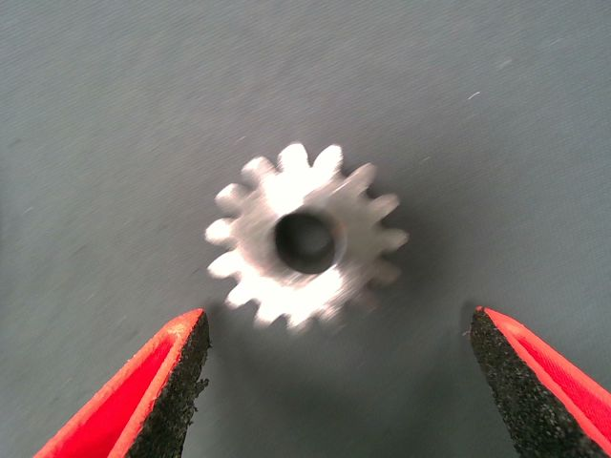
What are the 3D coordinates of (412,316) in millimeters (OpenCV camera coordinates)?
(31, 23, 107)

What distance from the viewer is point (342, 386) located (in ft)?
0.363

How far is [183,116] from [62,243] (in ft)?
0.167

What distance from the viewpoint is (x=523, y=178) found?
0.101 m

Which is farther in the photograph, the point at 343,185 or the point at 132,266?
the point at 132,266

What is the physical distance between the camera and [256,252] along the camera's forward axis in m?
0.081

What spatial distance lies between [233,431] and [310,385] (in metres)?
0.029

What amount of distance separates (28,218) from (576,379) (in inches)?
5.47

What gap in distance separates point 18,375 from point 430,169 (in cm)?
13.6

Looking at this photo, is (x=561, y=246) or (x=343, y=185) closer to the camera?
(x=343, y=185)

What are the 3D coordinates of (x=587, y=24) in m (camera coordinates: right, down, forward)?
(0.073, -0.055, 0.095)

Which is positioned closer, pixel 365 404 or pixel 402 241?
pixel 402 241

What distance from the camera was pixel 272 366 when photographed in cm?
11.0

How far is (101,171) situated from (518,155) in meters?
0.115

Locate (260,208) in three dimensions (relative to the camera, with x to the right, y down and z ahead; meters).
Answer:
(-0.010, -0.006, 0.079)

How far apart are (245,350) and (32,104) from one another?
3.56 inches

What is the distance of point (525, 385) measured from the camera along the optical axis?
0.073 meters

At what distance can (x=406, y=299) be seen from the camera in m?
0.106

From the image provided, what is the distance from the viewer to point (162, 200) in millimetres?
102

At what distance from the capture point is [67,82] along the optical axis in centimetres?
9.8

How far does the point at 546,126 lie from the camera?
0.098 metres
